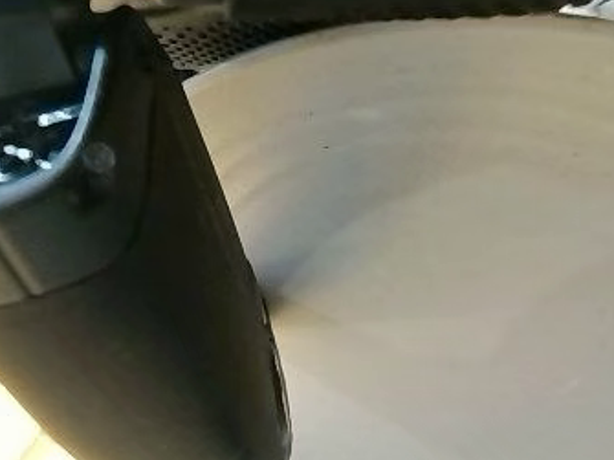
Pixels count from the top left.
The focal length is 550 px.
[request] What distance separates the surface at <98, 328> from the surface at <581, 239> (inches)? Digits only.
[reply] 4.4
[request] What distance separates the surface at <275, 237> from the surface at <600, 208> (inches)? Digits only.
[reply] 2.9
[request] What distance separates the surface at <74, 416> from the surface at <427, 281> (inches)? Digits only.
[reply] 3.8
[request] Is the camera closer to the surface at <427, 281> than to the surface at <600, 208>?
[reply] Nope.
